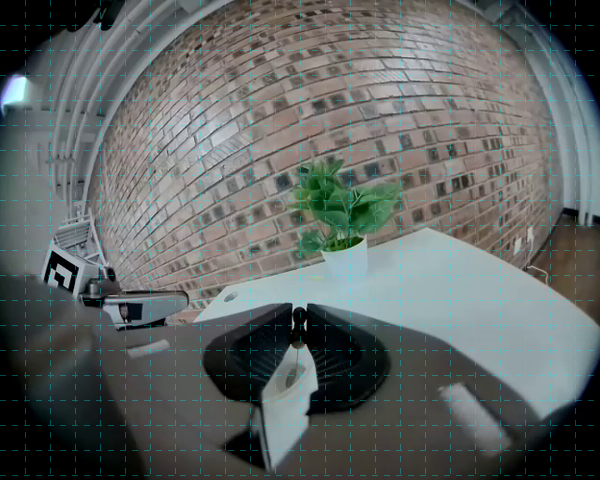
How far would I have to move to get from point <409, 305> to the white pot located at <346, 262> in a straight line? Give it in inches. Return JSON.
{"estimate_in": 6}
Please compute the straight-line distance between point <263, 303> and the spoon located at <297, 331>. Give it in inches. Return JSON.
{"estimate_in": 12}
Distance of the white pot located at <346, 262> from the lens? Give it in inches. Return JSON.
{"estimate_in": 11}
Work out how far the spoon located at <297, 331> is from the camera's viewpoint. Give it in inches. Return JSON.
{"estimate_in": 4}
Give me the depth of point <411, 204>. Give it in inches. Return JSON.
{"estimate_in": 15}
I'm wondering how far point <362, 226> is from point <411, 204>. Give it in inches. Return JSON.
{"estimate_in": 10}
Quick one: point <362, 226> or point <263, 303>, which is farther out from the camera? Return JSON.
{"estimate": "point <263, 303>"}
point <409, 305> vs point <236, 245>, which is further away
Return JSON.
{"estimate": "point <236, 245>"}
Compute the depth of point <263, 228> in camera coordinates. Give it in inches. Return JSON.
{"estimate_in": 18}
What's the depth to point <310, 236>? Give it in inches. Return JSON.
{"estimate_in": 13}
